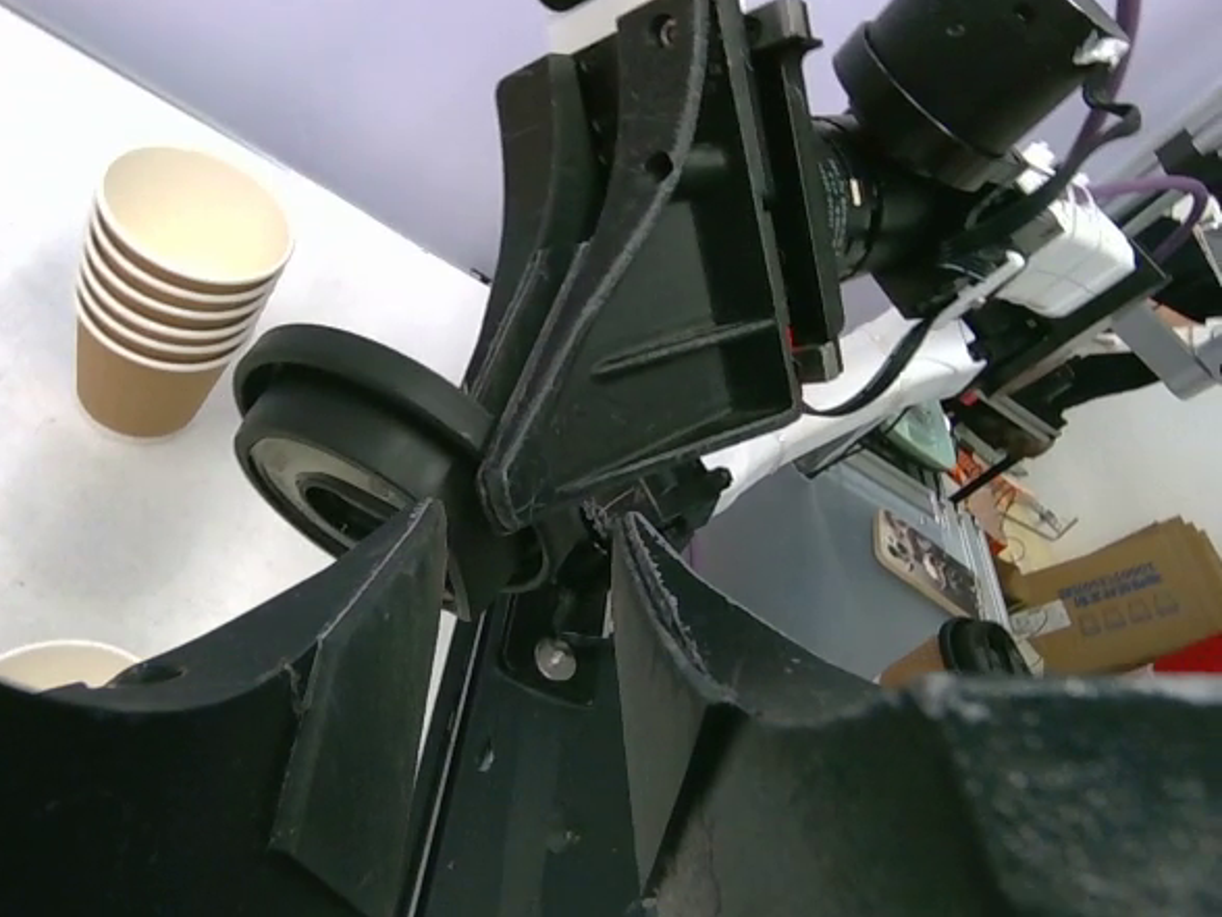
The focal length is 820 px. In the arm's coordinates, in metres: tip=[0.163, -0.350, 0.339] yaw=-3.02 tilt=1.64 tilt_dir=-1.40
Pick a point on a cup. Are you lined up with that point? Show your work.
Cup: pixel (190, 219)
Spot straight below the gripper: (158, 906)
Offset right in the picture ≈ -0.106 m, ignoring height (the point only appears right of the landing spot because of the viewpoint)
Offset up in the picture ≈ 0.277 m
Picture right, in the arm's axes = (cos(yaw), sin(yaw)) = (cos(-3.02), sin(-3.02)) = (-0.993, -0.121)
Picture up, in the arm's axes = (-sin(yaw), cos(yaw)) = (0.121, -0.993)
Move = offset right × picture right + offset up × picture up = -0.106 × (-0.993, -0.121) + 0.277 × (0.121, -0.993) = (0.139, -0.262) m
Target = tip + move = (0.163, -0.350) + (0.139, -0.262) = (0.302, -0.612) m
Distance to move = √(0.139² + (-0.262)²) = 0.297 m
Lined up (within 0.02 m)? 0.297 ≥ 0.02, so no
